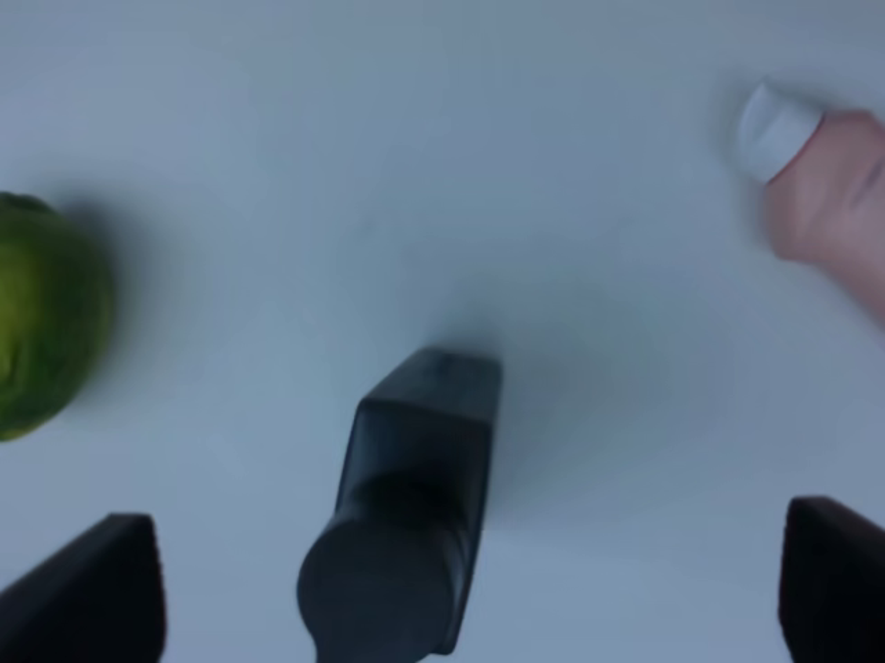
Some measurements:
To put the pink bottle near (819, 159) on the opposite side of the fruit near (57, 303) in the camera's view, should it be moved right or left?
a) left
b) right
=> a
Which edge of the fruit near (57, 303), left or right as the camera sees it, should a person grab to hold it at the end nearest the gripper?
a) right
b) left
=> a
